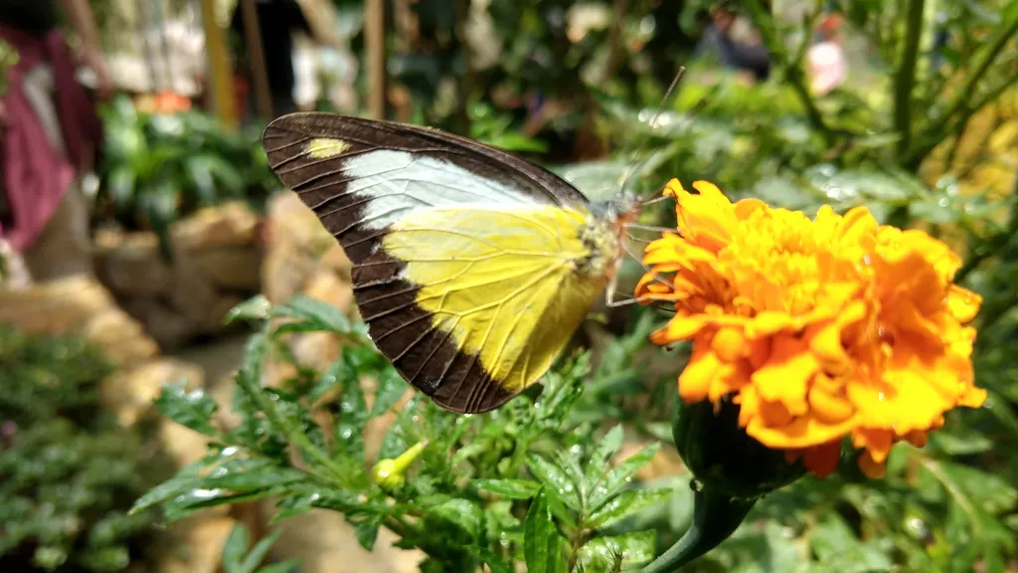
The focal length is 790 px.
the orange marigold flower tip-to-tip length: 5.8 cm
